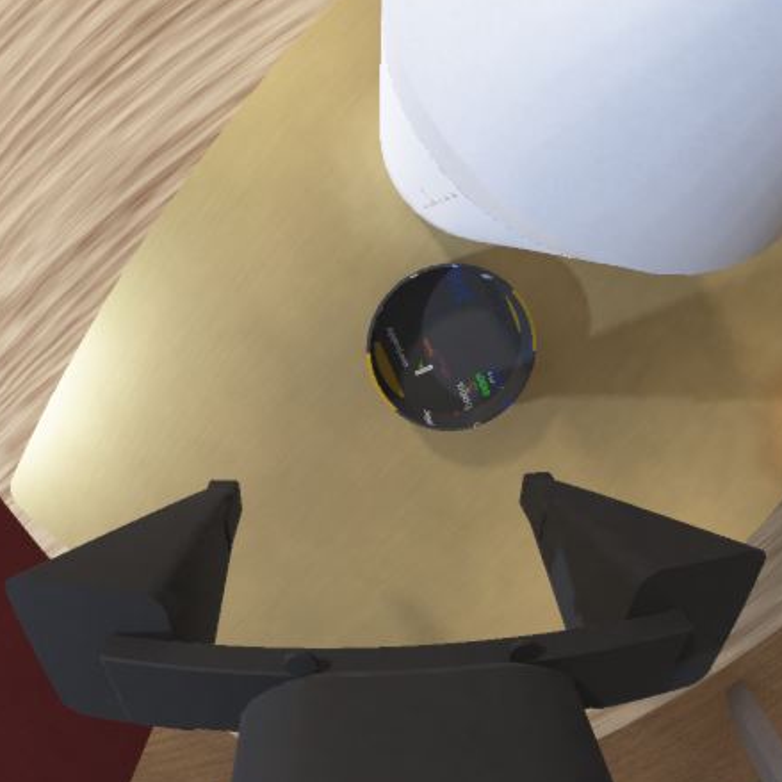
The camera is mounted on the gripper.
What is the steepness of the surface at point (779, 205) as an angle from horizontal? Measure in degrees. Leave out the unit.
56
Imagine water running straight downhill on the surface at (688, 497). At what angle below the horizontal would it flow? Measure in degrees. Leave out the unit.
0
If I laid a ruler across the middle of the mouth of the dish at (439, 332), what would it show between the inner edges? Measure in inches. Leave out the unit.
2.0
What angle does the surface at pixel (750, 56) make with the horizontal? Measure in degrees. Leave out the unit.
56
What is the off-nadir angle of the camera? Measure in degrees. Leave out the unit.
18
